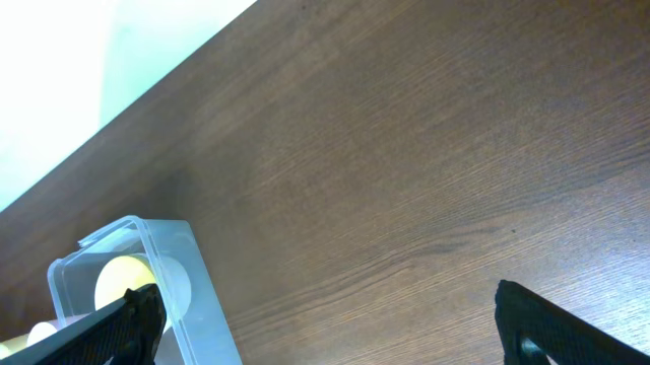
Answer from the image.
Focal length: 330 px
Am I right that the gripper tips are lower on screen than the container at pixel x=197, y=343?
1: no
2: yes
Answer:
1
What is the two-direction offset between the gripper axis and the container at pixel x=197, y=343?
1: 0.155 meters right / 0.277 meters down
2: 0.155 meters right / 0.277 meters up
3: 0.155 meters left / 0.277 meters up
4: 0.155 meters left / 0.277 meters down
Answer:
4
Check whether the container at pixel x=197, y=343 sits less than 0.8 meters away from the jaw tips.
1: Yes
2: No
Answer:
1
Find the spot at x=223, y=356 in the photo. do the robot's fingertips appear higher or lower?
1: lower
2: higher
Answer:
2
